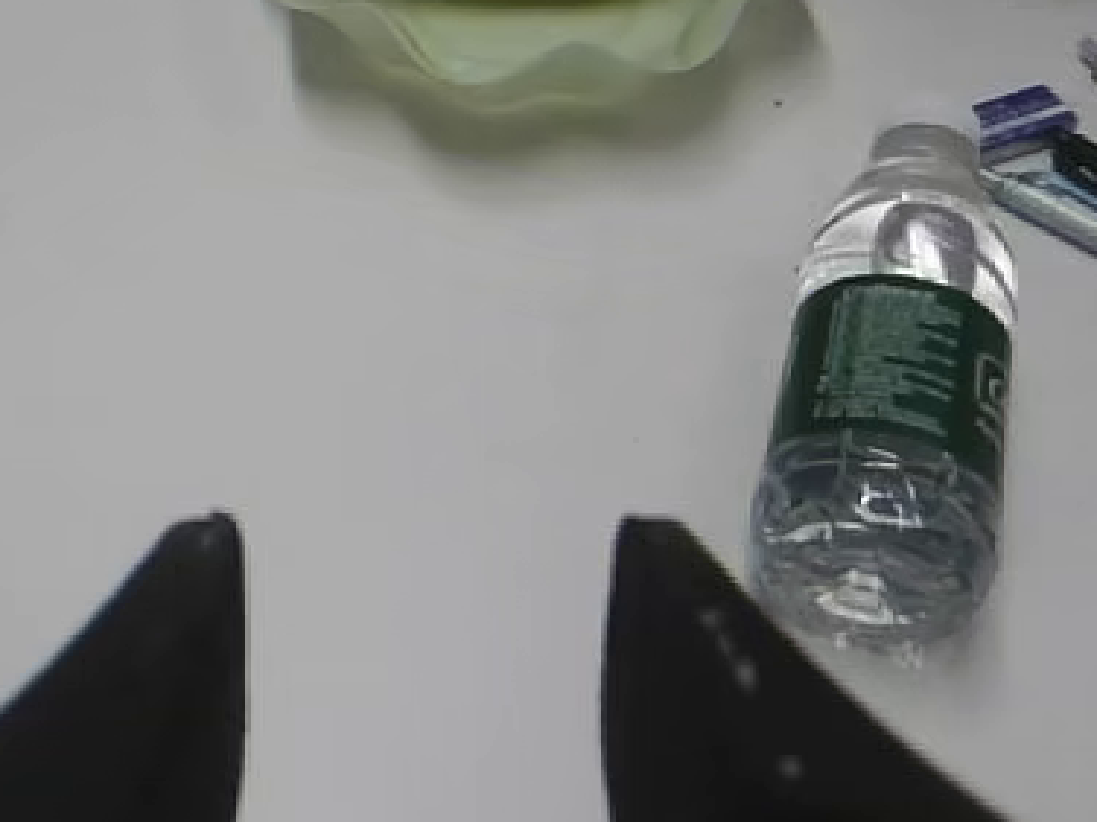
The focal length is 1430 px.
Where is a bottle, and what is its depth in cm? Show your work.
Location: (885, 462)
Opposite edges: (786, 372), (1007, 388)
Size in the image = √((1007 − 786)² + (388 − 372)²) = 222 px
Actual size ≈ 5.5 cm
Distance from the camera = focal length × actual size ÷ size in the image = 1430 × 5.5 ÷ 222 = 35.4 cm
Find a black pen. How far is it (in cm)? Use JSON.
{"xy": [1078, 155], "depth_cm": 48.6}
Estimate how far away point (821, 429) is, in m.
0.362
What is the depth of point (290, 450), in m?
0.429
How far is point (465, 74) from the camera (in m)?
0.482
